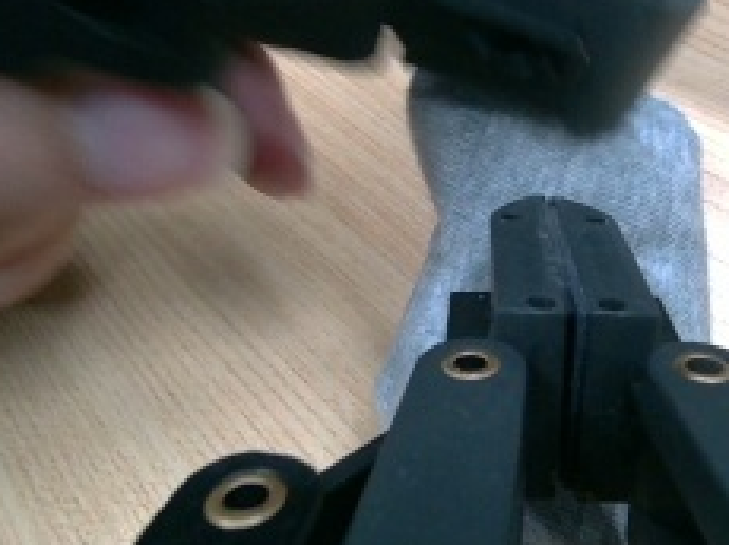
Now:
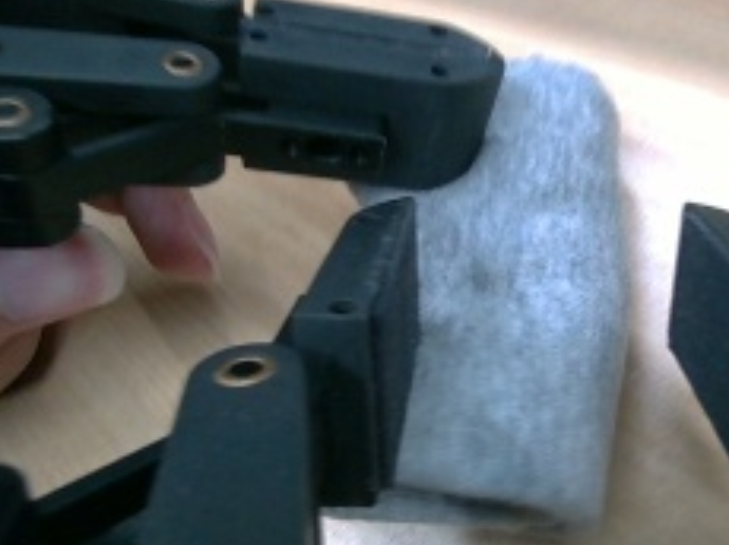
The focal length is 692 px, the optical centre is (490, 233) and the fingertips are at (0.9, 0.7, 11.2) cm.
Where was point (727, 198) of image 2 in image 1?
out of view
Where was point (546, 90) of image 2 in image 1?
[649, 125]
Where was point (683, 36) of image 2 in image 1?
out of view
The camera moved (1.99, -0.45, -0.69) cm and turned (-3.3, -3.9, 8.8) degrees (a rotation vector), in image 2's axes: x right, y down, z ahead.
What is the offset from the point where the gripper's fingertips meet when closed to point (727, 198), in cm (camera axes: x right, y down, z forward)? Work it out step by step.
Same point in image 1: out of view, so can't triangulate
Depth ≈ 13.4 cm
Right of the camera = (x − centre x) × depth ÷ focal length = (727 − 490) × 13.4 ÷ 692 = 4.6 cm
Down from the camera = (y − centre y) × depth ÷ focal length = (198 − 233) × 13.4 ÷ 692 = -0.7 cm
Offset = (right, down, depth) − fingertips = (4.6, -0.7, 13.4) − (0.9, 0.7, 11.2) = (3.7, -1.4, 2.2) cm
If I closed now, would that point be between the fingertips? no
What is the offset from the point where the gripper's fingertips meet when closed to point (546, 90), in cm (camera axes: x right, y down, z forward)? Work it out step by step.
Same point in image 1: (649, 125)
Lens distortion: small
Corrected for the turn = (649, 125) rotated by (3.3, 3.9, -8.8) degrees = (679, 54)
Parallax in x = 679 − 546 = 133 px
Pixels from centre = 679 − 490 = 189 px
Depth = (focal length × move right − pixels from centre × move ahead) ÷ parallax = (692 × 1.99 − 189 × (-0.69)) ÷ 133 = (1377.08 − (-130.41)) ÷ 133 = 1507.49 ÷ 133 = 11.3 cm
Right of the camera = (x − centre x) × depth ÷ focal length = (546 − 490) × 11.3 ÷ 692 = 0.9 cm
Down from the camera = (y − centre y) × depth ÷ focal length = (90 − 233) × 11.3 ÷ 692 = -2.3 cm
Offset = (right, down, depth) − fingertips = (0.9, -2.3, 11.3) − (0.9, 0.7, 11.2) = (0.0, -3.0, 0.1) cm
If I closed now, would that point be between the fingertips? no
